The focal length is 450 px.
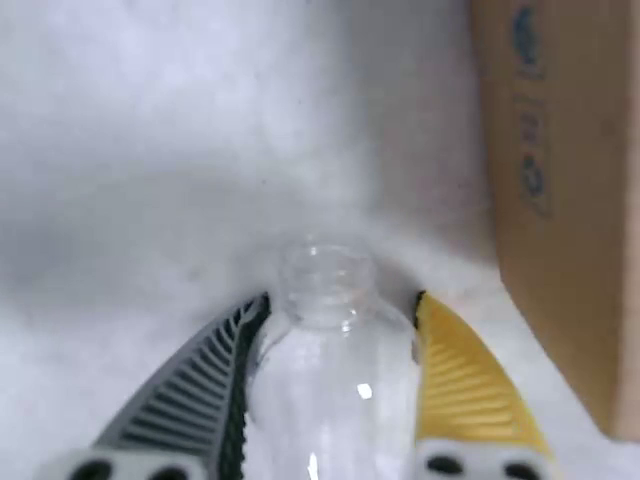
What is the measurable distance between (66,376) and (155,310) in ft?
0.115

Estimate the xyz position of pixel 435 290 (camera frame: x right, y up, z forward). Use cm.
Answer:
(3.0, -1.3, 12.0)

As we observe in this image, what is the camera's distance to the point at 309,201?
109 millimetres

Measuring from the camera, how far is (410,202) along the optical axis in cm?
11.0

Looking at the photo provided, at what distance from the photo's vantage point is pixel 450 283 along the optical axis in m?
0.120

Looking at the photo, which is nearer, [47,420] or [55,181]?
[55,181]

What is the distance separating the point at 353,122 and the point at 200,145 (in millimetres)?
35

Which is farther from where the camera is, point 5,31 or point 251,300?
point 251,300

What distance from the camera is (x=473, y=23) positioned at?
0.096 meters

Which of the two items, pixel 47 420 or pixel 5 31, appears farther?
pixel 47 420

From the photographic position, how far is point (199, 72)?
0.315ft

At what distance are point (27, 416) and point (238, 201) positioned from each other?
0.308ft

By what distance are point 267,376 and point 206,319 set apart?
2.8 centimetres

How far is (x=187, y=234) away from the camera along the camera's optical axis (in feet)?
0.366

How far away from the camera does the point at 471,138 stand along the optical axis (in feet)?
0.341

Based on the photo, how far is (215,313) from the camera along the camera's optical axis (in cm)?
12.1

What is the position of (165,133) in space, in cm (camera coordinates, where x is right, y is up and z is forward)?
(-3.5, 2.4, 10.1)

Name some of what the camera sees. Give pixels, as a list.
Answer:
- cardboard box [560, 200]
